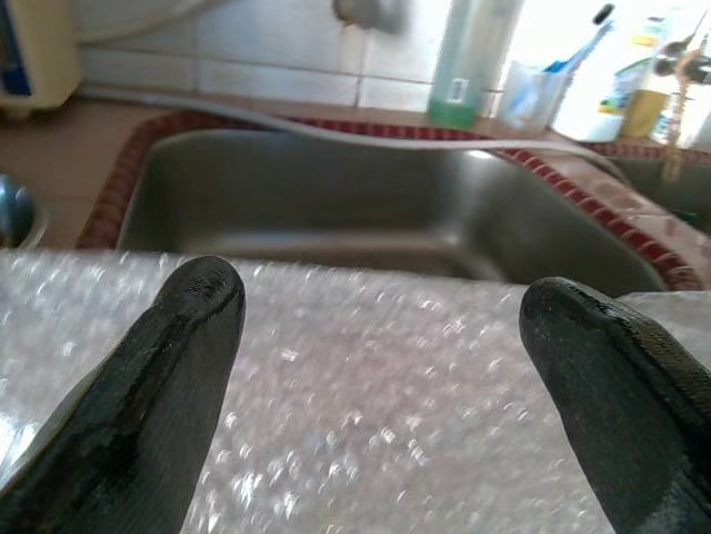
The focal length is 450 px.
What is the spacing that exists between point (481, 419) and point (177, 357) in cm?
11.3

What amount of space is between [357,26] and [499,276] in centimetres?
33.8

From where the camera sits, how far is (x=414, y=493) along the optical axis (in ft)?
0.418

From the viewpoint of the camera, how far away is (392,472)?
0.429ft

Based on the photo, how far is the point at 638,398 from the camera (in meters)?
0.067

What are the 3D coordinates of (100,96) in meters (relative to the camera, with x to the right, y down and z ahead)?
(-0.253, -0.165, 0.434)

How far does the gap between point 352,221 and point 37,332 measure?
0.435 metres

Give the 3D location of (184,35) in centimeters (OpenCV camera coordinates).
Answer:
(-18.8, -24.7, 47.8)

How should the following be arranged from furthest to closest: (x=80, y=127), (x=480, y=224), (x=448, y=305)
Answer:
(x=480, y=224) → (x=80, y=127) → (x=448, y=305)

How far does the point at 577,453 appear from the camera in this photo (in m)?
0.083

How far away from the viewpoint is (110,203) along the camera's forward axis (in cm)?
29.3

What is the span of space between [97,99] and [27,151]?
0.136m

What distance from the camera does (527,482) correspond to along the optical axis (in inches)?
5.32

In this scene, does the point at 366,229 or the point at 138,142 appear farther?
the point at 366,229

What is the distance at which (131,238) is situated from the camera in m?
0.301

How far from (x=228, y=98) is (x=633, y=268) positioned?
45.0 centimetres

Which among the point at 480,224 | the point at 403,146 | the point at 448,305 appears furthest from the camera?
the point at 480,224

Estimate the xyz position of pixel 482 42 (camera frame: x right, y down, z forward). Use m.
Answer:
(0.139, -0.251, 0.504)

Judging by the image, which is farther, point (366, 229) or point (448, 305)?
point (366, 229)

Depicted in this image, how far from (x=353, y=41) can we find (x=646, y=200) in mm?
365

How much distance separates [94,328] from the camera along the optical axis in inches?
5.71

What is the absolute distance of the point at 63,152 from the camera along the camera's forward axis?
0.334 metres

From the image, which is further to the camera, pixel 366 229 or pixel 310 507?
pixel 366 229
